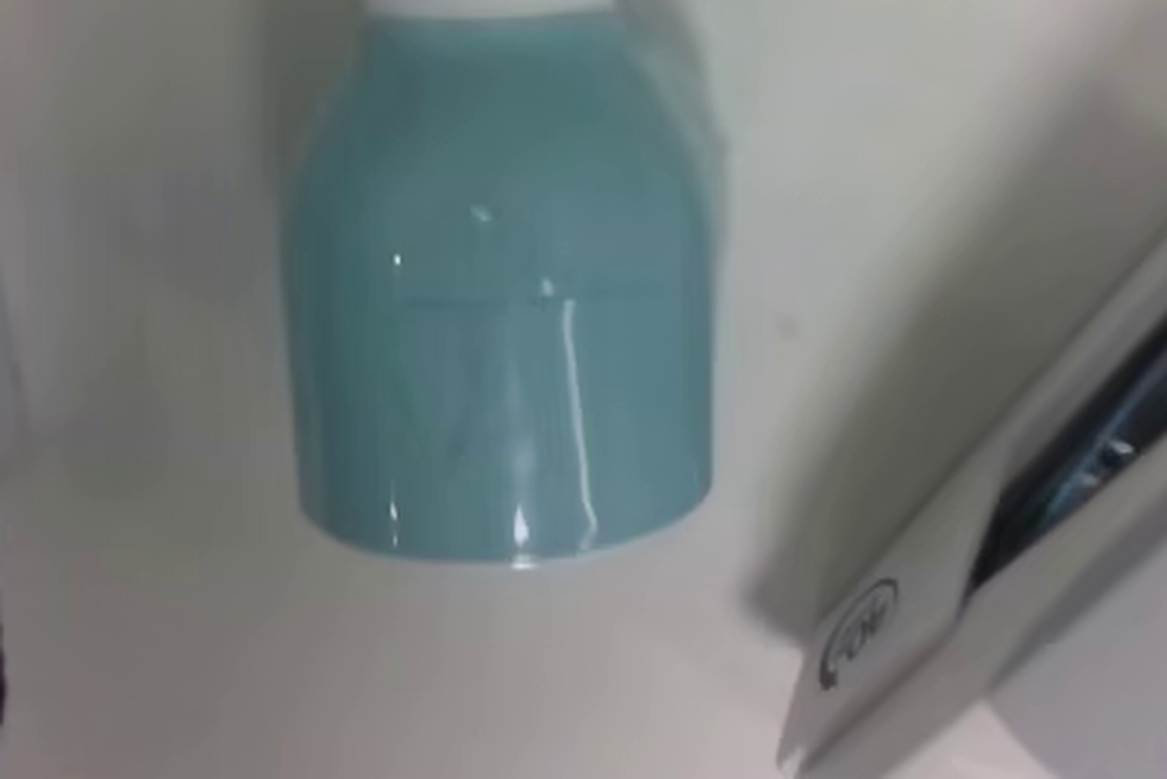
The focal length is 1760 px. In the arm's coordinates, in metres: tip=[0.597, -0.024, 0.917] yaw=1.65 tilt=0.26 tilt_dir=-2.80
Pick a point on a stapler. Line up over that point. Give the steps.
Stapler: pixel (1165, 539)
Going straight down, the gripper lands at: (664, 255)
Gap right in the image ≈ 0.067 m
Gap up in the image ≈ -0.040 m
Image right, in the arm's axes = (cos(yaw), sin(yaw)) = (cos(1.65), sin(1.65)) = (-0.079, 0.997)
Image up, in the arm's axes = (-sin(yaw), cos(yaw)) = (-0.997, -0.079)
Move = gap right * image right + gap up * image up = 0.067 * (-0.079, 0.997) + (-0.040) * (-0.997, -0.079) = (0.035, 0.070) m
New position = tip + move = (0.597, -0.024) + (0.035, 0.070) = (0.632, 0.046) m
Distance to move = sqrt(0.035^2 + 0.070^2) = 0.078 m
Lined up before moving (within 0.02 m)? 0.078 >= 0.02, so no
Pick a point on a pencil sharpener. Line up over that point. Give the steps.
Pencil sharpener: pixel (492, 307)
Going straight down, the gripper lands at: (664, 255)
Gap right in the image ≈ -0.021 m
Gap up in the image ≈ -0.004 m
Image right, in the arm's axes = (cos(yaw), sin(yaw)) = (cos(1.65), sin(1.65)) = (-0.079, 0.997)
Image up, in the arm's axes = (-sin(yaw), cos(yaw)) = (-0.997, -0.079)
Move = gap right * image right + gap up * image up = -0.021 * (-0.079, 0.997) + (-0.004) * (-0.997, -0.079) = (0.006, -0.021) m
New position = tip + move = (0.597, -0.024) + (0.006, -0.021) = (0.603, -0.045) m
Distance to move = sqrt(0.006^2 + (-0.021)^2) = 0.022 m
Lined up before moving (within 0.02 m)? 0.022 >= 0.02, so no
